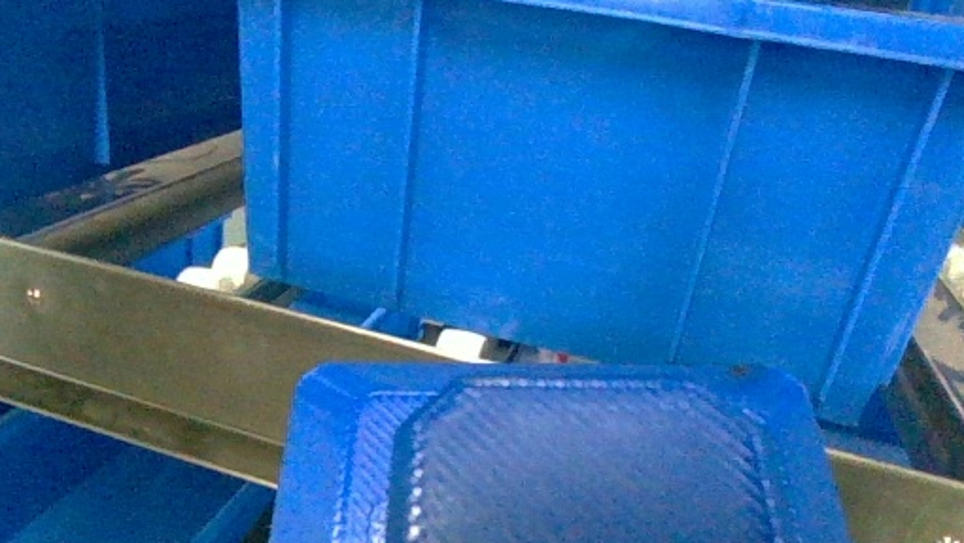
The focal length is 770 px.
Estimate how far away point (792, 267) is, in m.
0.33
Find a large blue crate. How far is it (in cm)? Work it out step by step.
Position in the image: (671, 210)
Endpoints: (246, 134), (954, 228)
Size in pixels = sqrt((954 - 246)^2 + (228 - 134)^2) = 714 px
Real size: about 31.6 cm
Depth = focal length * real size / size in pixels = 770 * 31.6 / 714 = 34.1 cm
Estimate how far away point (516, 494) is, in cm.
7.0
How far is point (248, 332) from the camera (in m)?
0.35
